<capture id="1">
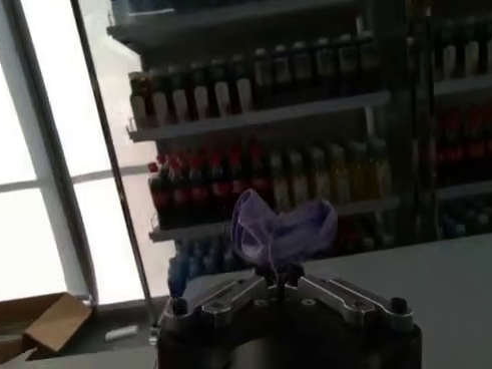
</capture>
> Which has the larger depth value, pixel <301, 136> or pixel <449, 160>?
pixel <301, 136>
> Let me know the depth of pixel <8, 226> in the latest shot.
1.92 meters
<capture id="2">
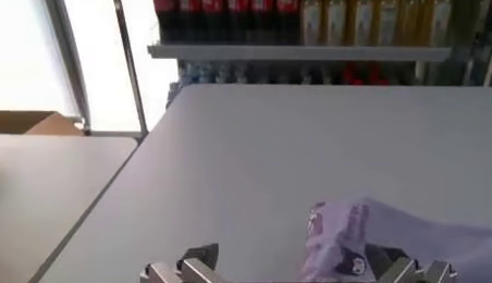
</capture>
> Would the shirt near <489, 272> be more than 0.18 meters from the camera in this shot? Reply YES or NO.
YES
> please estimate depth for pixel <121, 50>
1.81 meters
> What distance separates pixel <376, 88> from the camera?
0.56 meters
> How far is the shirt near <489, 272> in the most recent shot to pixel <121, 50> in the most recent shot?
1.83 meters
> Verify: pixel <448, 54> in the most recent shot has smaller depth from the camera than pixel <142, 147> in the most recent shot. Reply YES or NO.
NO
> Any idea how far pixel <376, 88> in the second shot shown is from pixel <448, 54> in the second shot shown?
0.59 meters
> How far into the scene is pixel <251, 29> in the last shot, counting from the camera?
1.08 meters
